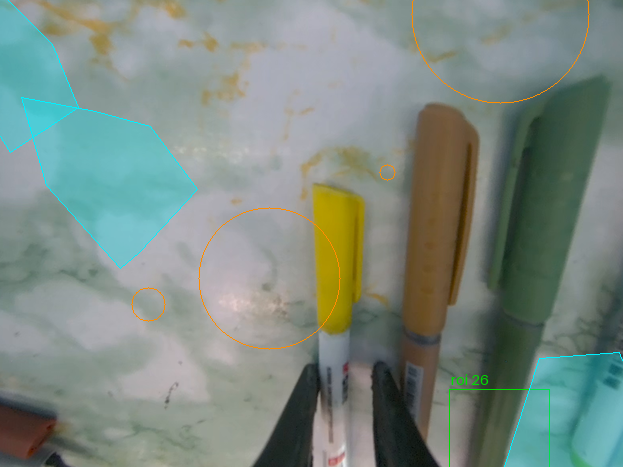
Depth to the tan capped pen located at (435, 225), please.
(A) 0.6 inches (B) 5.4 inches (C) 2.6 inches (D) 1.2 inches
C
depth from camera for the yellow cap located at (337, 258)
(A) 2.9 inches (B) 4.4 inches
A
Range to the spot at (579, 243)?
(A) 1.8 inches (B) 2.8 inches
B
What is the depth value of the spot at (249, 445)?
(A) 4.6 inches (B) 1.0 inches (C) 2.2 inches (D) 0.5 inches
A
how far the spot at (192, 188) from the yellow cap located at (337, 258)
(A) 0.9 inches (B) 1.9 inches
B
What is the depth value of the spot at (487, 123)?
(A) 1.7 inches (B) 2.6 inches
B
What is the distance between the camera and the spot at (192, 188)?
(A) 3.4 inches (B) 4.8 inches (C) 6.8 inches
A
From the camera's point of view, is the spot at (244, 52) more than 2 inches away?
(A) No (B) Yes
B
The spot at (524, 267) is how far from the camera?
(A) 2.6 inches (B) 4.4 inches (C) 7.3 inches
A
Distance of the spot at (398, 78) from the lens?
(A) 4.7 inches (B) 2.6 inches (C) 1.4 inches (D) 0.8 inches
B
